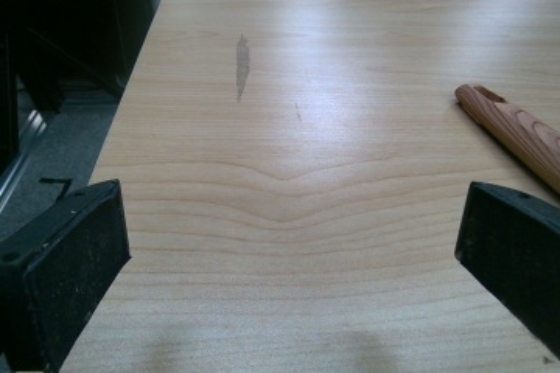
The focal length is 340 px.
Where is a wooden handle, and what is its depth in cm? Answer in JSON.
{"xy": [556, 159], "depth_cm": 15.7}
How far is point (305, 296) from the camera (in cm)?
12.3
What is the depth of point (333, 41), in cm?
26.4
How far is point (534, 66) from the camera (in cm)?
24.7
